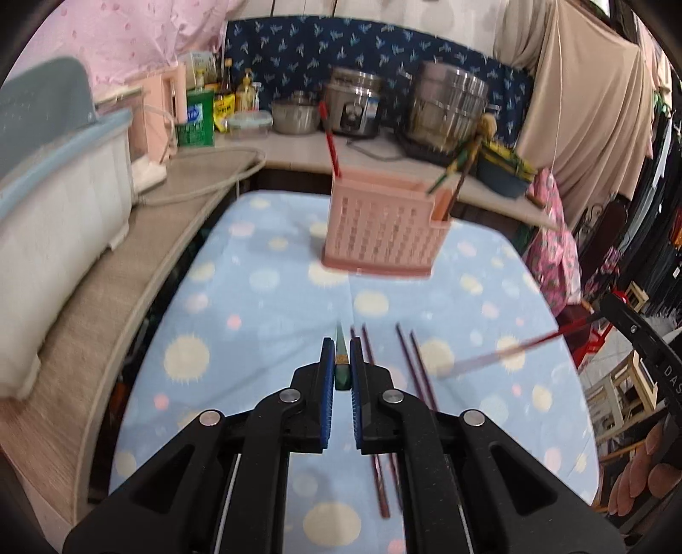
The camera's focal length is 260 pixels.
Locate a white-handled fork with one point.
I can't find the white-handled fork in this picture.
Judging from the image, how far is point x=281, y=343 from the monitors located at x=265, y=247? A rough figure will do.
No monitors in view, so I can't say.
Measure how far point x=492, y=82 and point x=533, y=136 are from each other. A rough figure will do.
Approx. 32 cm
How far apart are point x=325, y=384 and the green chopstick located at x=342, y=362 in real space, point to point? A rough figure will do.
Approx. 3 cm
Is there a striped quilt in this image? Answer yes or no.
No
